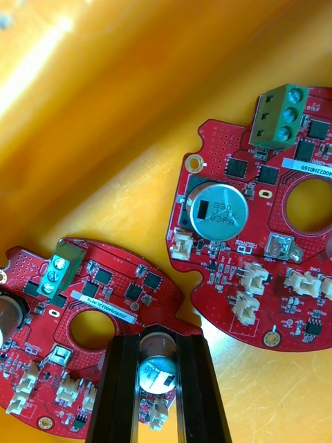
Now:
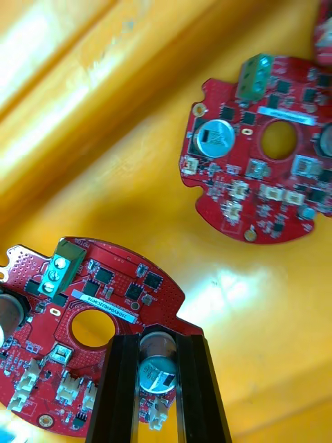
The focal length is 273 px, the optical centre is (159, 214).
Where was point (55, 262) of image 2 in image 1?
moved
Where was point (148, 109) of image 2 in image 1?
[121, 161]
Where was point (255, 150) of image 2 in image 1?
[278, 220]
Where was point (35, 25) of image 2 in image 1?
out of view
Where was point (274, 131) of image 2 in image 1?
[304, 193]
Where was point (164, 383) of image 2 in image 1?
moved
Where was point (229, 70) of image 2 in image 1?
[238, 107]
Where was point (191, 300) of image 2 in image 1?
hidden
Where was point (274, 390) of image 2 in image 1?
out of view
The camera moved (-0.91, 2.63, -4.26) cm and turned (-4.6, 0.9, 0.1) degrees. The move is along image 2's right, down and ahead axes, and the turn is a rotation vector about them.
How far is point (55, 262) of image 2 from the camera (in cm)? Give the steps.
Match in image 1: it moved, so can't triangulate
Depth ≈ 9.8 cm
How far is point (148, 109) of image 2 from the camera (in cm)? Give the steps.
Match in image 1: (121, 161)
Lens distortion: small
Corrected for the turn = (121, 161) rotated by (4.6, -0.9, -0.1) degrees = (116, 138)
Parallax in x = 116 - 148 = -32 px
Pixels from centre = 116 - 159 = -43 px
Depth = (focal length × move right - pixels from centre × move ahead) / parallax = (273 × (-0.91) - (-43) × (-4.26)) / (-32) = (-248.43 - 183.18) / (-32) = -431.61 / (-32) = 13.5 cm
